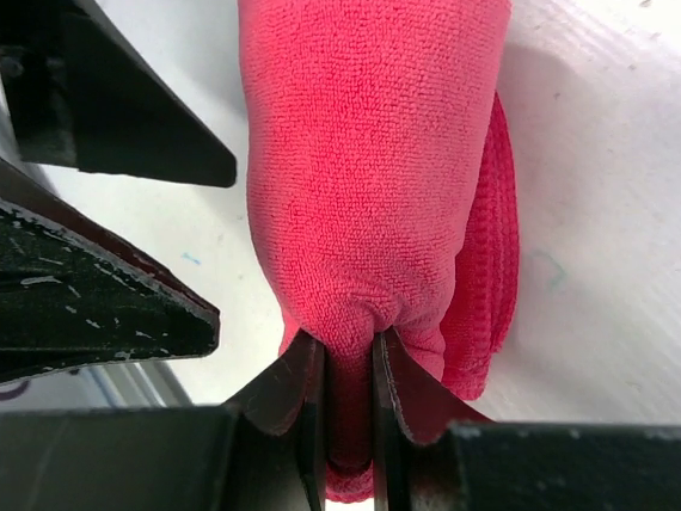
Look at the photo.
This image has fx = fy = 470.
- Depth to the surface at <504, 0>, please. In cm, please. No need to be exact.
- 11 centimetres
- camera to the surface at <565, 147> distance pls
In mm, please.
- 147 millimetres
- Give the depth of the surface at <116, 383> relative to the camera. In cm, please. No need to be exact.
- 36 centimetres
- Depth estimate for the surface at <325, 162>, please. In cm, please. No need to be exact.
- 11 centimetres
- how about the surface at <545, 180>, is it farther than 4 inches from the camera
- yes
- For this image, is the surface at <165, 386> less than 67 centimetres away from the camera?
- yes
